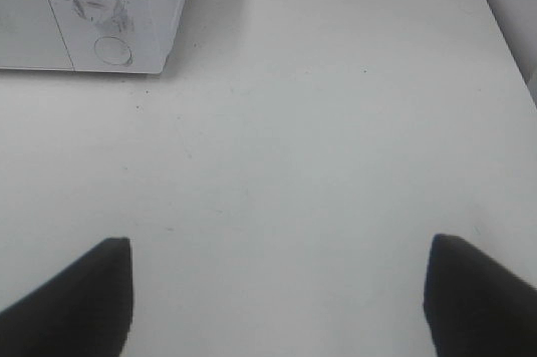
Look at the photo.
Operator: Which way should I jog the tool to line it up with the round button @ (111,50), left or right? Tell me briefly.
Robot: Left, judging by the image.
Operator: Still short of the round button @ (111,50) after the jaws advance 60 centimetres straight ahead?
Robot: No.
